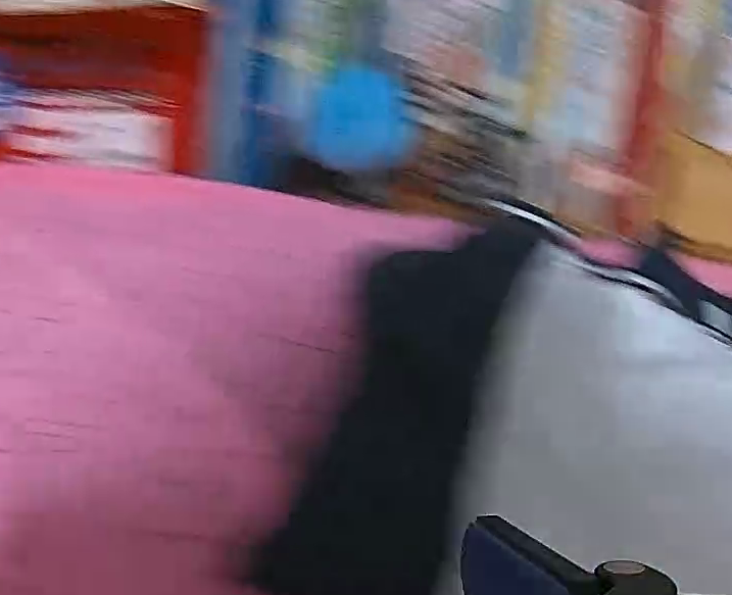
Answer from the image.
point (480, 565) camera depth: 12.8cm
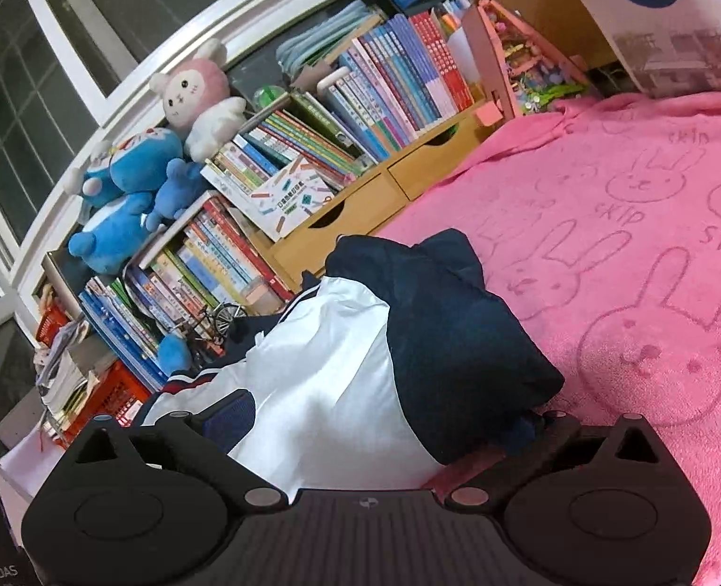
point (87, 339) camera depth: 53.9cm
